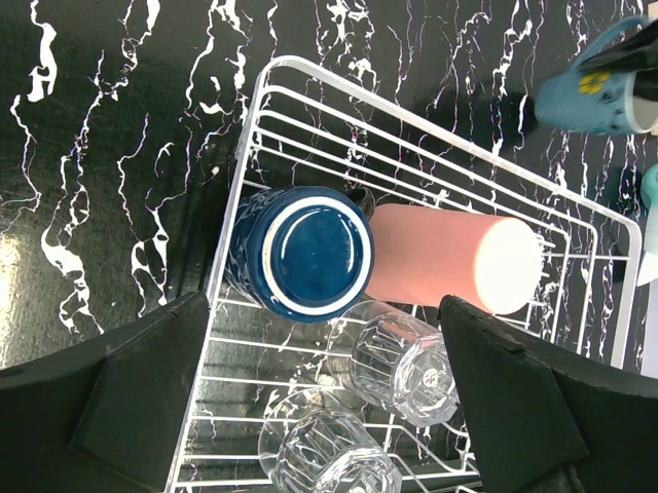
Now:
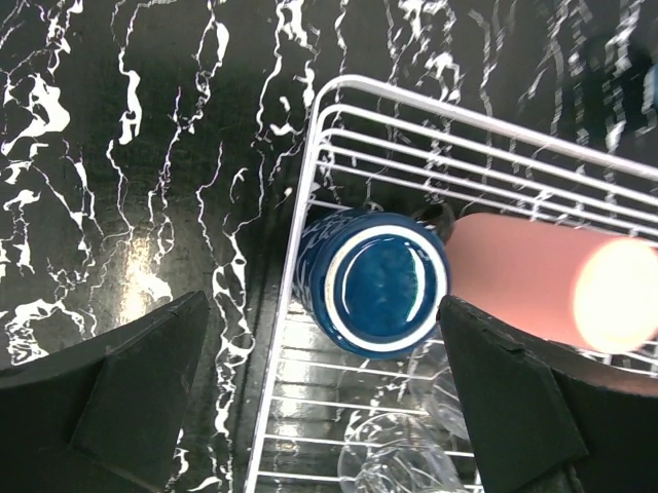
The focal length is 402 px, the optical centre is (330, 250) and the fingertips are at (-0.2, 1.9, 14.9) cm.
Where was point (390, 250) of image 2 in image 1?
[323, 220]
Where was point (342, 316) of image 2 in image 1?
[278, 281]
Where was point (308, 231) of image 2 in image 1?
[241, 205]
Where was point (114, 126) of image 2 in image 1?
[22, 80]
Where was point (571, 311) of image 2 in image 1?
[473, 280]
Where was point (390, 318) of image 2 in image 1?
[321, 284]
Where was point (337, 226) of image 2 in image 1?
[271, 198]
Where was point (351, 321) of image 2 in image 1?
[286, 286]
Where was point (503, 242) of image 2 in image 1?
[416, 223]
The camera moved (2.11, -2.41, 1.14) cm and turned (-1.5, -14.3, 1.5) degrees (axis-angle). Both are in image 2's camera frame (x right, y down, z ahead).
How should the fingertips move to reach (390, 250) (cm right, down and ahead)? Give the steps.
In image 1: (323, 220)
Lens distortion: small
With the camera's turn undone = (323, 220) rotated by (1.5, 14.3, -1.5) degrees = (424, 207)
Disparity in y = 207 - 250 = -43 px
Pixels from centre = 207 - 250 = -43 px
Depth = (focal length · move down - pixels from centre · move ahead) / disparity = (402 · (-2.41) - (-43) · 1.14) / (-43) = (-968.82 - (-49.02)) / (-43) = -919.8 / (-43) = 21.4 cm
Right of the camera = (x - centre x) · depth / focal length = (390 - 330) · 21.4 / 402 = 3.2 cm
Down from the camera = (y - centre y) · depth / focal length = (250 - 250) · 21.4 / 402 = 0.0 cm
Offset = (right, down, depth) - fingertips = (3.2, 0.0, 21.4) - (-0.2, 1.9, 14.9) = (3.4, -1.9, 6.5) cm
Would closing now pinch that exact spot? no
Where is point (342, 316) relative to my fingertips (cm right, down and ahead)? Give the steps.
In image 1: (278, 281)
Lens distortion: small
With the camera's turn undone = (278, 281) rotated by (1.5, 14.3, -1.5) degrees = (380, 270)
Disparity in y = 270 - 316 = -46 px
Pixels from centre = 270 - 250 = 20 px
Depth = (focal length · move down - pixels from centre · move ahead) / disparity = (402 · (-2.41) - 20 · 1.14) / (-46) = (-968.82 - 22.8) / (-46) = -991.62 / (-46) = 21.6 cm
Right of the camera = (x - centre x) · depth / focal length = (342 - 330) · 21.6 / 402 = 0.6 cm
Down from the camera = (y - centre y) · depth / focal length = (316 - 250) · 21.6 / 402 = 3.5 cm
Offset = (right, down, depth) - fingertips = (0.6, 3.5, 21.6) - (-0.2, 1.9, 14.9) = (0.8, 1.6, 6.7) cm
Would closing now pinch that exact spot? no
